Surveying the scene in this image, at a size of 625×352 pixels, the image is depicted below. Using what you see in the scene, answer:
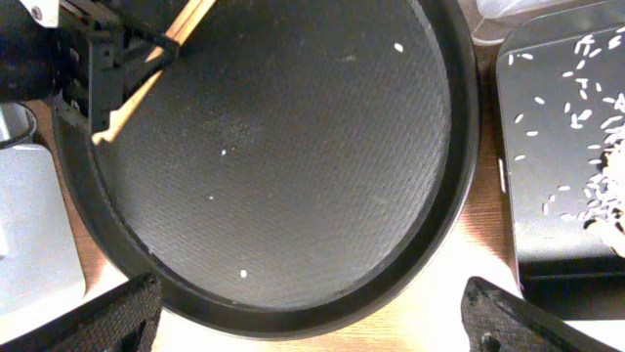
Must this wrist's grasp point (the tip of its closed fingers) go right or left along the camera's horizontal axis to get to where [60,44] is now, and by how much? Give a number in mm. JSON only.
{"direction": "left", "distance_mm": 140}

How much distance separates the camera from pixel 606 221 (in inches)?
8.62

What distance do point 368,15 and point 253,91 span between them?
0.354ft

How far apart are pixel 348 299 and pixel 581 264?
17.4 cm

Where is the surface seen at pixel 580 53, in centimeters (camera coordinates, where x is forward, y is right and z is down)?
(20.9, 18.1, -8.1)

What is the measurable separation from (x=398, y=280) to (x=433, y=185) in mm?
79

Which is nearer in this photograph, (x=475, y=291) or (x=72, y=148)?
(x=475, y=291)

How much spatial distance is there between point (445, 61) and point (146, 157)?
0.890 ft

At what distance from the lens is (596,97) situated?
21.1 centimetres

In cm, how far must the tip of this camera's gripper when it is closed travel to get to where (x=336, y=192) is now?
17.0

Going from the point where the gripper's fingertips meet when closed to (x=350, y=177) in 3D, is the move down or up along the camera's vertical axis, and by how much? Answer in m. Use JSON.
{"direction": "up", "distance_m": 0.033}

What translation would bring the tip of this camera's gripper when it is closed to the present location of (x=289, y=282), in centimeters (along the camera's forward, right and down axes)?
(18.9, -1.8, 6.1)

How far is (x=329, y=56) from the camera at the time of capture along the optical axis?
246 millimetres

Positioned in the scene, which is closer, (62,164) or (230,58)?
(230,58)

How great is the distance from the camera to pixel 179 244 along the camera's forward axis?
0.307 metres

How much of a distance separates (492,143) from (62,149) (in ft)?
1.243

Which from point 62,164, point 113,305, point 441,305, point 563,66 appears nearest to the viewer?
point 113,305

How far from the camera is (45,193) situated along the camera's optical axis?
1.029ft

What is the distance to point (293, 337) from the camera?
0.275 m

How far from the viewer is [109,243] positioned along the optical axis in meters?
0.309

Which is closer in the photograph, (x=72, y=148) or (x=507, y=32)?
(x=507, y=32)

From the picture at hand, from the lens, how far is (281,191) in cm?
27.3

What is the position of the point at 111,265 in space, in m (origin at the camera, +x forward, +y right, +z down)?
(0.332, -0.209, 0.095)

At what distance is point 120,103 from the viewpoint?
0.193 metres

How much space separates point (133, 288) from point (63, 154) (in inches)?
11.71

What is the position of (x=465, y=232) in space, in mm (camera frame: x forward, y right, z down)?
(245, 121, 44)

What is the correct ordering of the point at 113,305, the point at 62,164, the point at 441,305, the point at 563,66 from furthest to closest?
1. the point at 62,164
2. the point at 441,305
3. the point at 563,66
4. the point at 113,305
